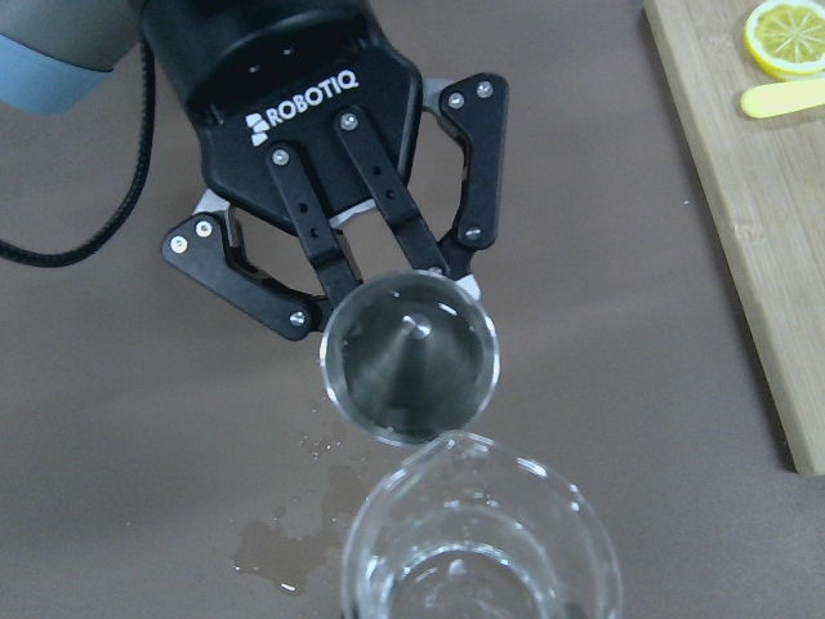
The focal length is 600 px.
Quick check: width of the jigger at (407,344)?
4.9 centimeters.
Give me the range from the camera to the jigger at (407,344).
17.4 centimeters.
